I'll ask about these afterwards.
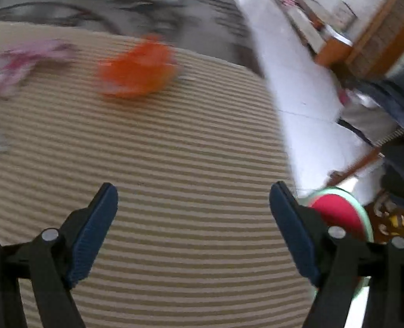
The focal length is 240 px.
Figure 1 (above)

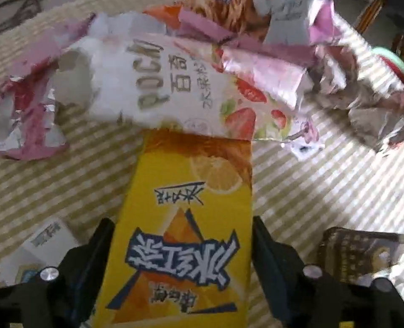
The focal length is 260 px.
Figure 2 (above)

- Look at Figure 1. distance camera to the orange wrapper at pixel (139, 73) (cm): 26.8
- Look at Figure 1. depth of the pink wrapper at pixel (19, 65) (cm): 23.1
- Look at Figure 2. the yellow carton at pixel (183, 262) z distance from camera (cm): 9.0
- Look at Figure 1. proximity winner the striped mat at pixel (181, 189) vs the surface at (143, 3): striped mat at pixel (181, 189)
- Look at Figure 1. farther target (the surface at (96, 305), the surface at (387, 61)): surface at (387, 61)
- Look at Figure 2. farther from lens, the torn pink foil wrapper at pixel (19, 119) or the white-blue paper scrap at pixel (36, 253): torn pink foil wrapper
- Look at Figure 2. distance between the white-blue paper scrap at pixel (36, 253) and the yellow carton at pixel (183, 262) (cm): 8.1
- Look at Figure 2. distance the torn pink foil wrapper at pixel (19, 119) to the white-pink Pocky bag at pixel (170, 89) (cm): 12.6
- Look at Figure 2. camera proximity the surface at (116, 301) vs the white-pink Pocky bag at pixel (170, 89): surface at (116, 301)
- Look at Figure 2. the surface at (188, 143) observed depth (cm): 12.8
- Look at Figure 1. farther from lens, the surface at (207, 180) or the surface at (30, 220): surface at (207, 180)
